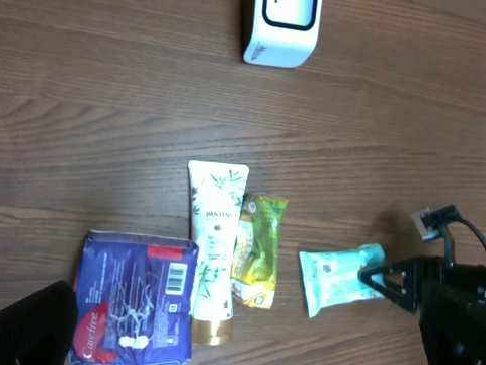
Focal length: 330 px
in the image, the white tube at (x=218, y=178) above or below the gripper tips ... above
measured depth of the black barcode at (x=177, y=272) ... 35.1 cm
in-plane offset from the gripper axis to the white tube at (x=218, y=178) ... left by 3.2 cm, down by 10.4 cm
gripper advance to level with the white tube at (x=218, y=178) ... 30.2 cm
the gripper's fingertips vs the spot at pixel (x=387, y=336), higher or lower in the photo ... higher
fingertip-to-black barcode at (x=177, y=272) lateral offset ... left by 7.0 cm
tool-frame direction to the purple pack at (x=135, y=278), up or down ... down
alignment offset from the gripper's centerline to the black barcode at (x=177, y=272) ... left by 7.0 cm, down by 16.6 cm
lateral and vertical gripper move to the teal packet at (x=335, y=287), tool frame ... right by 12.9 cm, down by 26.0 cm
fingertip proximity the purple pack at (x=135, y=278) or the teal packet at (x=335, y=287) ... the purple pack
